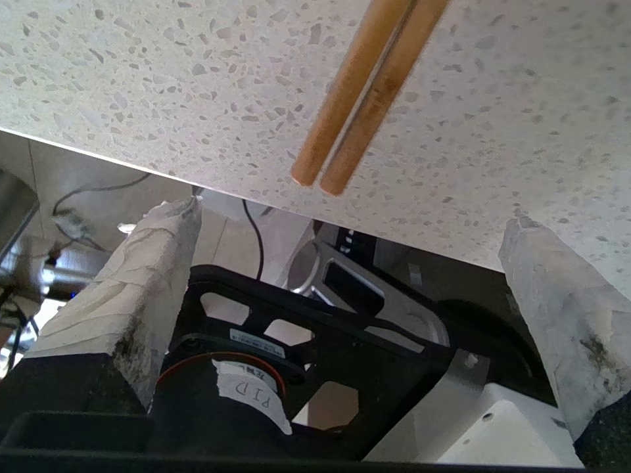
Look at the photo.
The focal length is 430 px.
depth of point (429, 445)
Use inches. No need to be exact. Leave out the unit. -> 15
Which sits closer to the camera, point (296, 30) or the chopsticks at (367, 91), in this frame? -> chopsticks at (367, 91)
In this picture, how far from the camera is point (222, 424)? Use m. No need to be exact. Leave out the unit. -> 0.22
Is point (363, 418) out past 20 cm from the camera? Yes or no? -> Yes.
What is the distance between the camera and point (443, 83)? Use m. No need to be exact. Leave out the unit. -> 0.14
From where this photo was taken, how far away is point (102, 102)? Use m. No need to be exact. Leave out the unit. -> 0.15
